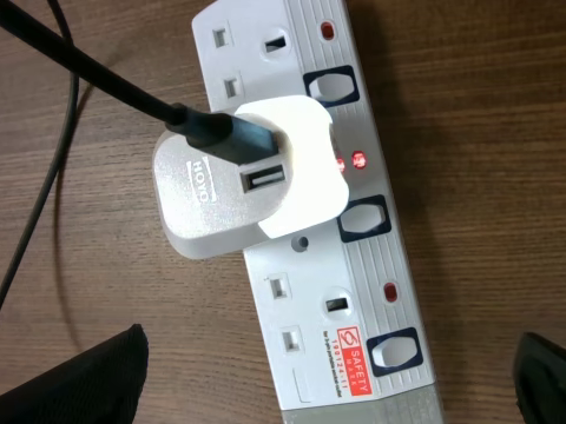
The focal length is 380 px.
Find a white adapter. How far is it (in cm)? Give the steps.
Position in the image: (247, 177)
Opposite edges: (158, 204), (331, 149)
Span in the image = √((331 − 158)² + (204 − 149)²) = 182 px
Actual span ≈ 6.3 cm
Distance = focal length × actual span ÷ span in the image = 380 × 6.3 ÷ 182 = 13.2 cm
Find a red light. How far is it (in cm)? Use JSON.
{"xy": [360, 159], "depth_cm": 15.3}
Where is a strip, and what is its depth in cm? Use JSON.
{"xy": [310, 293], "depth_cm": 15.4}
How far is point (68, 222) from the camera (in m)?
0.212
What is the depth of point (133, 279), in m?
0.203
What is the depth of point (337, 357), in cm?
15.3
